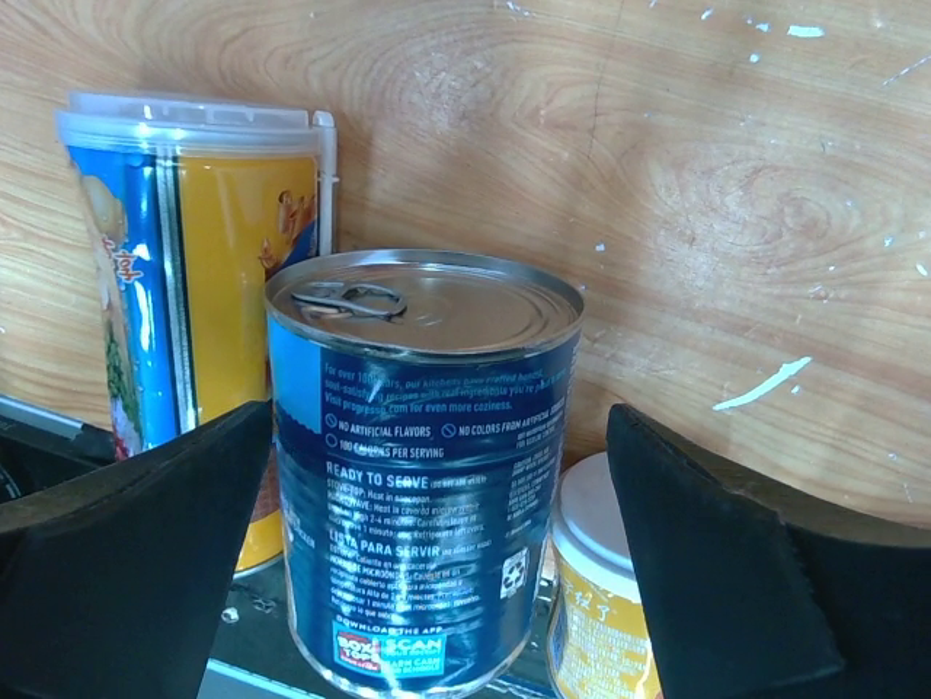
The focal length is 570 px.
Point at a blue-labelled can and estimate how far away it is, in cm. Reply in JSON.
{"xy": [422, 468], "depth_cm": 12.8}
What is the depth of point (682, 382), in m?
0.20
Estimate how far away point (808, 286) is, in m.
0.18
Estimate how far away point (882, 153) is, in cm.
16.0
